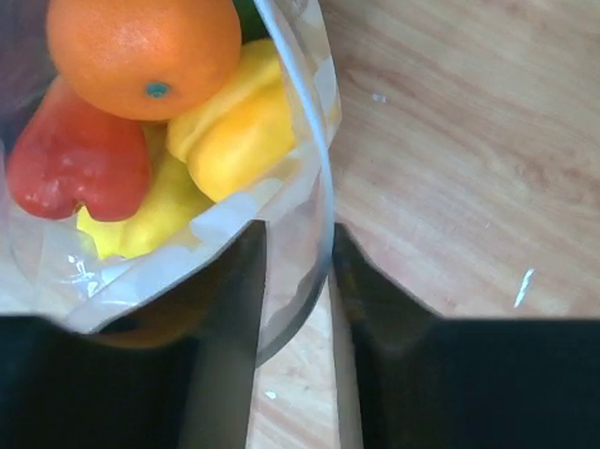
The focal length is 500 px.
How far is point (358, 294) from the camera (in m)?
0.090
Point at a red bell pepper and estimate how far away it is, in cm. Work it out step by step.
Pixel: (79, 154)
Opposite edges: (23, 133), (142, 201)
Apparent size = √((142 - 23)² + (201 - 133)²) = 137 px
Actual size ≈ 6.1 cm
Depth = focal length · actual size / apparent size = 500 · 6.1 / 137 = 22.3 cm
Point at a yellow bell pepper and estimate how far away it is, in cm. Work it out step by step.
Pixel: (232, 138)
Opposite edges: (191, 174), (281, 84)
Apparent size = √((281 - 191)² + (174 - 84)²) = 127 px
Actual size ≈ 6.2 cm
Depth = focal length · actual size / apparent size = 500 · 6.2 / 127 = 24.4 cm
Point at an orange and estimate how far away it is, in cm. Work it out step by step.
Pixel: (144, 33)
Opposite edges: (47, 32), (240, 32)
Apparent size = 240 - 47 = 193 px
Actual size ≈ 7.3 cm
Depth = focal length · actual size / apparent size = 500 · 7.3 / 193 = 18.9 cm
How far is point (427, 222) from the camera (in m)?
0.327
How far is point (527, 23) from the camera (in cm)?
31.0
